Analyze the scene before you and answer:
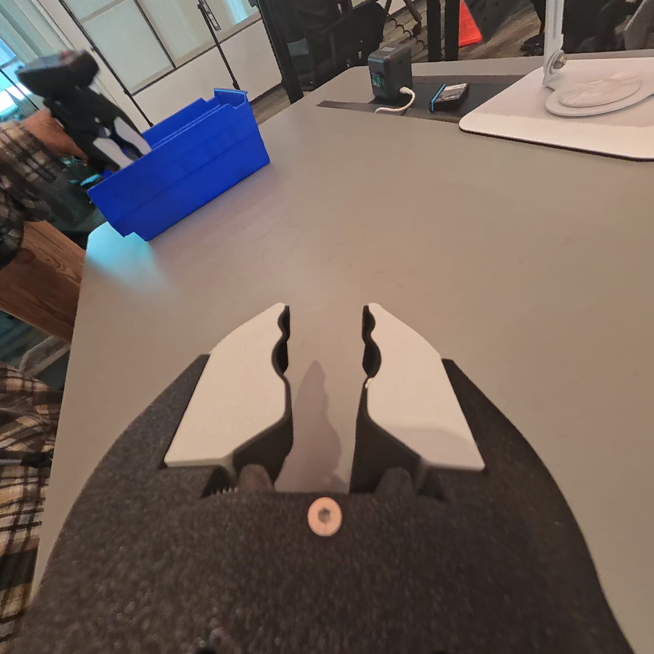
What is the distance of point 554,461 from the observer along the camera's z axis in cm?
13.6

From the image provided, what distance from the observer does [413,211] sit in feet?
0.932

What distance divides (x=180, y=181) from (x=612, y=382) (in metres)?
0.559

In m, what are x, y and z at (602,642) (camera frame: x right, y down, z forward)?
(0.040, 0.046, 0.040)

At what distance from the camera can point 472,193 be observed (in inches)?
10.64

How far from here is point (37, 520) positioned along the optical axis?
24.2 cm

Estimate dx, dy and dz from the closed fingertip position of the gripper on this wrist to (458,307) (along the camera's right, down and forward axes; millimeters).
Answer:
(98, -5, 59)

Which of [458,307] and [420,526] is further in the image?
[458,307]

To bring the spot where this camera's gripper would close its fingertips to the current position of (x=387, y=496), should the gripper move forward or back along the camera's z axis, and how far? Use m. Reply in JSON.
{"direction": "back", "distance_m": 0.091}

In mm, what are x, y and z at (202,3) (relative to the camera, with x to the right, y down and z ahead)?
(-940, -2443, 2072)

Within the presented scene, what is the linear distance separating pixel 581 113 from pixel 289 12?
240.9 centimetres

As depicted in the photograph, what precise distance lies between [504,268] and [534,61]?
0.403 m

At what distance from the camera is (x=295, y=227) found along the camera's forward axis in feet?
1.135

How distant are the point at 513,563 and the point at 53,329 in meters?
1.004

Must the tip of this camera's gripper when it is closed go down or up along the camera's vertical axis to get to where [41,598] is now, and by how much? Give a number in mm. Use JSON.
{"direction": "down", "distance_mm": 51}

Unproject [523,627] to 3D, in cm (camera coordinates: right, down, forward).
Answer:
(2.7, 4.2, 3.8)

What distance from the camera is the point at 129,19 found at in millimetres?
3318

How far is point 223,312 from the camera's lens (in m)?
0.294

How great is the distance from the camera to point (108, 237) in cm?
56.8

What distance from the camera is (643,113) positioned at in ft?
0.813

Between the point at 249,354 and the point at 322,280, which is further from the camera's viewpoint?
the point at 322,280

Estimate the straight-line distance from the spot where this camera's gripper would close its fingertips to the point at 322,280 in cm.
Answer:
13.2

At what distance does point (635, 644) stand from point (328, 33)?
269.4cm

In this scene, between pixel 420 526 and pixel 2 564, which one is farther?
pixel 2 564

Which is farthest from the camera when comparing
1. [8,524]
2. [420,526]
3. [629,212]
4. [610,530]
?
[8,524]

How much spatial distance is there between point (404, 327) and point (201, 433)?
0.079 m

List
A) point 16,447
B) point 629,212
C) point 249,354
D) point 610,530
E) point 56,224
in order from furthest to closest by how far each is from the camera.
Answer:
point 56,224, point 16,447, point 629,212, point 610,530, point 249,354
